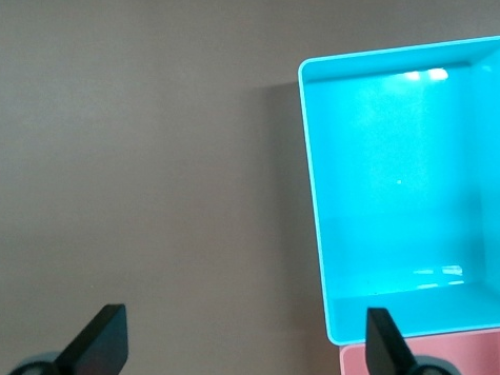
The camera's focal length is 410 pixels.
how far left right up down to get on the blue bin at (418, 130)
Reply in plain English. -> Go 7.8 inches right and 2.6 inches up.
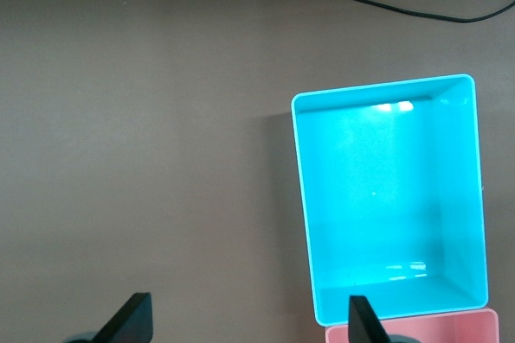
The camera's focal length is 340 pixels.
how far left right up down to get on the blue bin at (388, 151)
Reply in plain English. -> Go 7.6 inches right and 2.5 inches up.
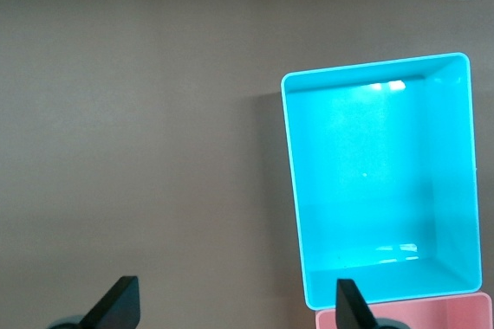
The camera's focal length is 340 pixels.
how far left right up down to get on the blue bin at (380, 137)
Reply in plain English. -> Go 7.8 inches right and 2.3 inches up.
